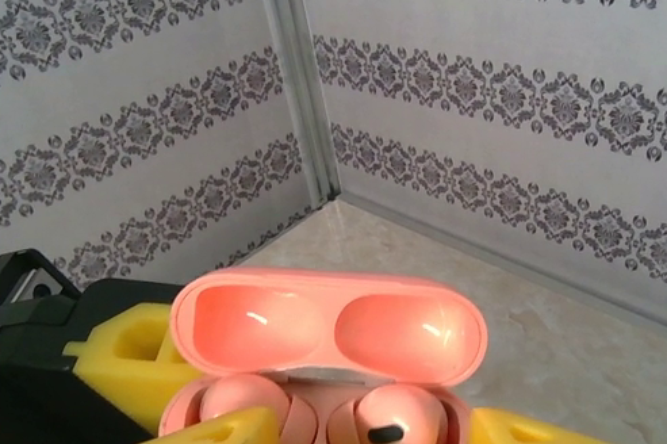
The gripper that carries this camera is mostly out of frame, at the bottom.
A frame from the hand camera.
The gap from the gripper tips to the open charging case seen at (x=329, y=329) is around 2.0 cm.
